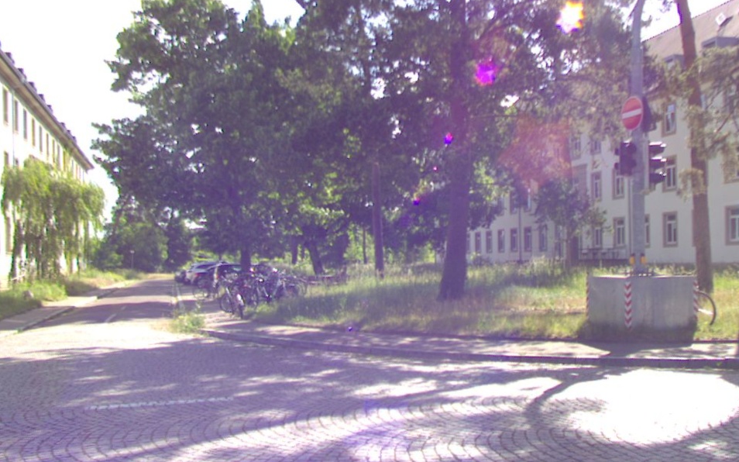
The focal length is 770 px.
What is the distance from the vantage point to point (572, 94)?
21.8m

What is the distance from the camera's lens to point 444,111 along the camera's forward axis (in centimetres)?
1686

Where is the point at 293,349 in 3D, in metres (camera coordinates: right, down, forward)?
(-1.40, 2.13, 14.19)

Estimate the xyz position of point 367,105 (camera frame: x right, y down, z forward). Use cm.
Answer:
(-4, -287, 1826)

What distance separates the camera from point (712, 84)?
16.5 m

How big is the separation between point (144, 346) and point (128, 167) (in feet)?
55.2

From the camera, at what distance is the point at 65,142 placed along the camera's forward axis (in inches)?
2517

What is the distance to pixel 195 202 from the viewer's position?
3240cm

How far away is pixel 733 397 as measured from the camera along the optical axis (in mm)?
7843

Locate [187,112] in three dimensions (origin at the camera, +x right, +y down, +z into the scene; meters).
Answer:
(-6.79, -4.30, 29.14)

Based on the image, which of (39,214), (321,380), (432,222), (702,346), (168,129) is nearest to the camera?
(321,380)

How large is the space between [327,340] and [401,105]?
5.29 meters

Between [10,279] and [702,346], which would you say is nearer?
[702,346]

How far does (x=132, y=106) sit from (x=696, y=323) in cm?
2792

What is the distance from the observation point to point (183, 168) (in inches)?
1227

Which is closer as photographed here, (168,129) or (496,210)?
(168,129)

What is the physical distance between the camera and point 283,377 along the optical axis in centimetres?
1016

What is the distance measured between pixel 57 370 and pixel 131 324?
10.0 m

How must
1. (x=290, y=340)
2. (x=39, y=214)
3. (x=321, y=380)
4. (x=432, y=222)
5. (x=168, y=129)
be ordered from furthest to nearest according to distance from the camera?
1. (x=432, y=222)
2. (x=39, y=214)
3. (x=168, y=129)
4. (x=290, y=340)
5. (x=321, y=380)

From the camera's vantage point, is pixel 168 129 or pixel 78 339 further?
pixel 168 129

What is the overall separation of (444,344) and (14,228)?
3251cm

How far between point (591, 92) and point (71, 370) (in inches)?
612

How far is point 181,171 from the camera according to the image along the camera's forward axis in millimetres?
34028
